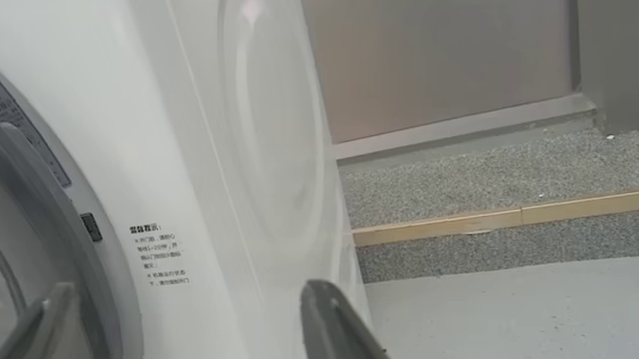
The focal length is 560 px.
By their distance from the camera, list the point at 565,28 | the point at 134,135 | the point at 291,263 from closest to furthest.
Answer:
the point at 134,135 < the point at 291,263 < the point at 565,28

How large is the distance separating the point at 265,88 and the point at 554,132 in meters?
0.89

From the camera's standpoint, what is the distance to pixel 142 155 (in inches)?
12.79

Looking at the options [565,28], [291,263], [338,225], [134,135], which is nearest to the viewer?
[134,135]

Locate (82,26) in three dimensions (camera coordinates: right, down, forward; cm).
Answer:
(-13.1, -8.6, 29.7)

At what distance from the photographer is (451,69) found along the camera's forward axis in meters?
1.27

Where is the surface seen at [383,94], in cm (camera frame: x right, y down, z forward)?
(13.1, -18.2, 129.4)

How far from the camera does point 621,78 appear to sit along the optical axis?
1159mm

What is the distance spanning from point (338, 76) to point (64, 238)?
1.02 meters

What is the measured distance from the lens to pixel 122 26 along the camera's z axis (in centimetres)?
29.5

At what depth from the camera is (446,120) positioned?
4.298ft

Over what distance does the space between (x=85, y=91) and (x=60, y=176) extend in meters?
0.06

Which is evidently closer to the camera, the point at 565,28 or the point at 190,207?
the point at 190,207

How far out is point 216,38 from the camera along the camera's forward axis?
406 millimetres

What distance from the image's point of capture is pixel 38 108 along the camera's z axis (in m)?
0.32

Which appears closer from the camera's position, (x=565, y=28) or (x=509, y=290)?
(x=509, y=290)

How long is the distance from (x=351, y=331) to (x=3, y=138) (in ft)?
0.90

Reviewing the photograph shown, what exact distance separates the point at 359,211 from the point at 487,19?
47.6cm

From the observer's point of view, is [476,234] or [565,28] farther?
[565,28]

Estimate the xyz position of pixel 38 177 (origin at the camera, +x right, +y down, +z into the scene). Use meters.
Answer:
(-0.163, -0.002, 0.301)

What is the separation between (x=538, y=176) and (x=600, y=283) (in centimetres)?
21.3

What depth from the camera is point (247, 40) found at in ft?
1.55

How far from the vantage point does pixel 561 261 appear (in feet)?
3.44
